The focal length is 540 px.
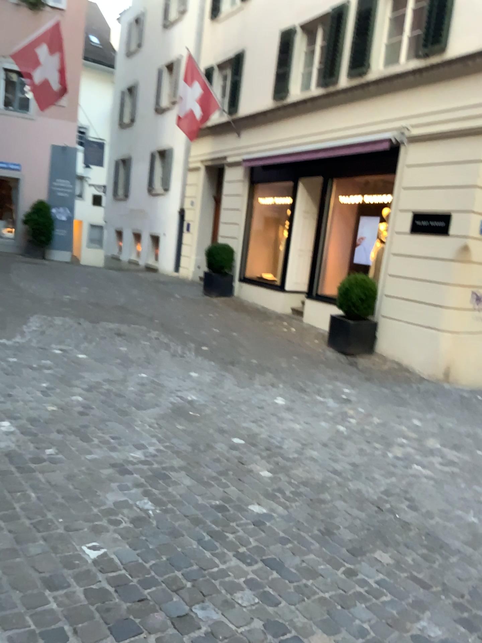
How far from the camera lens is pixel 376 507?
3283 millimetres

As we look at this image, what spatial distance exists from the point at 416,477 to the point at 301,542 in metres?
1.67

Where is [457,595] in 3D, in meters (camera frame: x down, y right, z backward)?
(1.29, 1.00, -2.48)

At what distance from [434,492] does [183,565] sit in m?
2.19

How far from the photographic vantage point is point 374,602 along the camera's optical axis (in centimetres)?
228

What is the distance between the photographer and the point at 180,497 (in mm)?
2881

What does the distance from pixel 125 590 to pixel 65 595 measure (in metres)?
0.22

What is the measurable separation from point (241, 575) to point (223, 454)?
143 cm

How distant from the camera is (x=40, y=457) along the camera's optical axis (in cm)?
301

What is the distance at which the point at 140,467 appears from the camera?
3.16 meters

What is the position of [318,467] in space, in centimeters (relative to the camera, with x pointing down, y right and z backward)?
(107, 55, -379)

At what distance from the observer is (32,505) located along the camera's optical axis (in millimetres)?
2484

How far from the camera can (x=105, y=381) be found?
4.80 metres

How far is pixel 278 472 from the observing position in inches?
140

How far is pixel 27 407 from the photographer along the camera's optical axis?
3.78 m

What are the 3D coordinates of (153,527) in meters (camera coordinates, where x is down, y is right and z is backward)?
(0.99, -0.40, -2.50)
